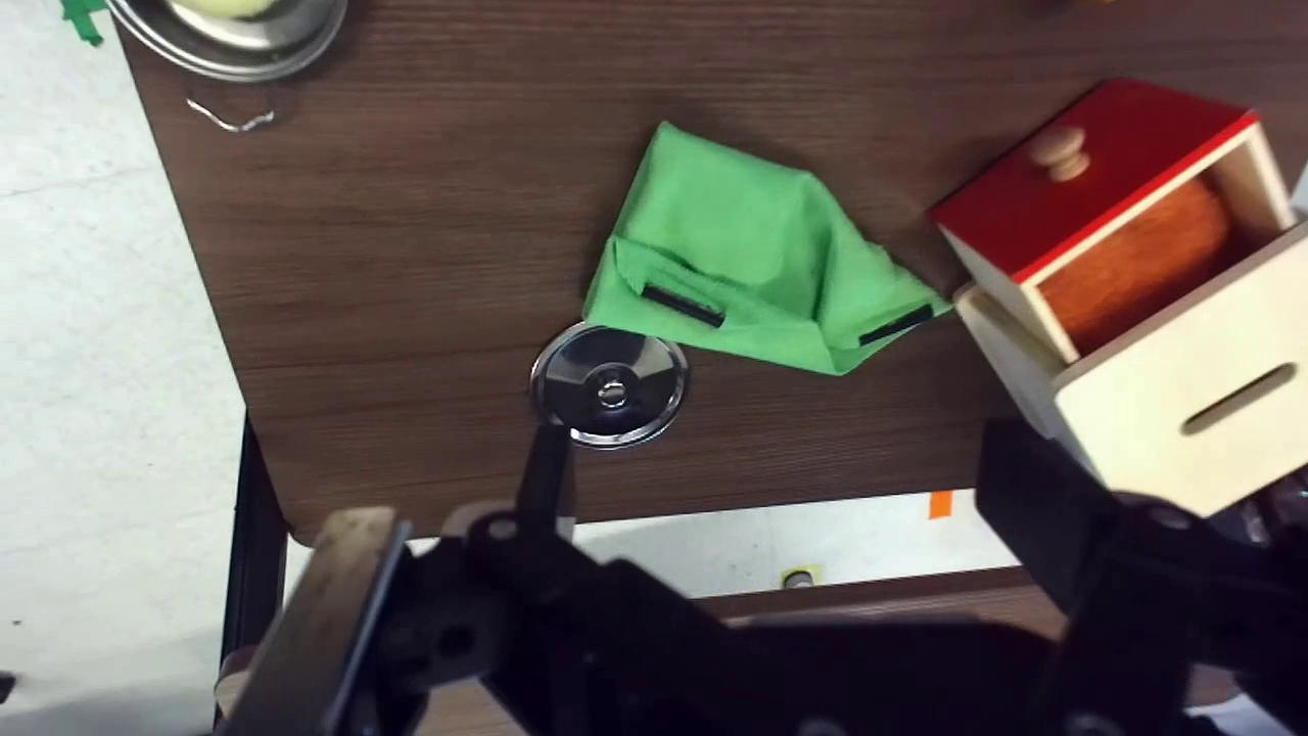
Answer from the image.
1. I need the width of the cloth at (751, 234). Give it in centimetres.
That'd be about 10.7 centimetres.
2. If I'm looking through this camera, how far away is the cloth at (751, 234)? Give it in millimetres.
Maybe 396 millimetres.
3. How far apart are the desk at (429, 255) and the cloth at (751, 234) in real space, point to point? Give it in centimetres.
roughly 17.2 centimetres
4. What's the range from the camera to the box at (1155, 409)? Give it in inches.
About 14.3 inches from the camera.
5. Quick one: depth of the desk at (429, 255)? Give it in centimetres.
The depth is 40.2 centimetres.
